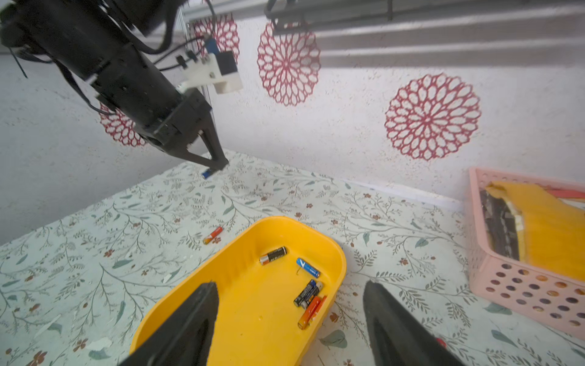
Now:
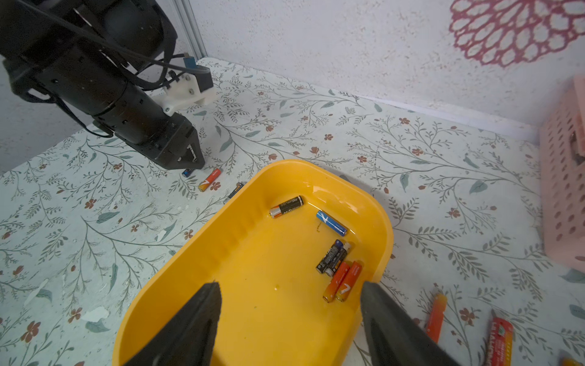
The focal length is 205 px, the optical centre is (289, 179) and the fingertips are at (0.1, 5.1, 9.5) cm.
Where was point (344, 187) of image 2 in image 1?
[317, 236]
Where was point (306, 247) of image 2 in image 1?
[286, 286]
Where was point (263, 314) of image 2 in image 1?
[247, 339]
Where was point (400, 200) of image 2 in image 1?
[362, 251]
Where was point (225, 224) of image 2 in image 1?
[223, 262]
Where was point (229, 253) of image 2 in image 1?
[224, 290]
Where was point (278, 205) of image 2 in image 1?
[266, 254]
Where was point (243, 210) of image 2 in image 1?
[237, 256]
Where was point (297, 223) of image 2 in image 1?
[281, 268]
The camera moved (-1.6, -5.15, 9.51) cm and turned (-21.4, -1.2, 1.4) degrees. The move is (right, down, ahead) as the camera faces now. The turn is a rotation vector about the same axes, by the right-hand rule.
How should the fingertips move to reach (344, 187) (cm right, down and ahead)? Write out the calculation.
In image 1: (317, 236)
Lens distortion: small, but non-square pixels can throw off triangulation
Depth by eye ≈ 23.9 cm
Right of the camera = (x - centre x) * depth / focal length = (344 - 289) * 23.9 / 205 = 6.4 cm
Down from the camera = (y - centre y) * depth / focal length = (187 - 179) * 23.9 / 205 = 0.9 cm
From the fingertips = (right, down, depth) - fingertips = (6.4, 0.9, 23.9) - (0.1, 5.1, 9.5) = (6.3, -4.2, 14.4) cm
Between the fingers? no
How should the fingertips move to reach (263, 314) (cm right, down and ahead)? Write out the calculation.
In image 1: (247, 339)
Lens distortion: small
With the camera's turn undone = (247, 339) rotated by (21.4, 1.2, -1.4) degrees = (261, 240)
Disparity in y = 240 - 314 = -74 px
Pixels from centre = 240 - 179 = 61 px
Depth = (focal length * move down - pixels from centre * move ahead) / disparity = (205 * (-5.15) - 61 * 9.51) / (-74) = (-1055.75 - 580.11) / (-74) = -1635.86 / (-74) = 22.1 cm
Right of the camera ≈ -2.9 cm
Down from the camera ≈ 13.6 cm
From the fingertips = (right, down, depth) - fingertips = (-2.9, 13.6, 22.1) - (0.1, 5.1, 9.5) = (-3.0, 8.5, 12.6) cm
Between the fingers? no
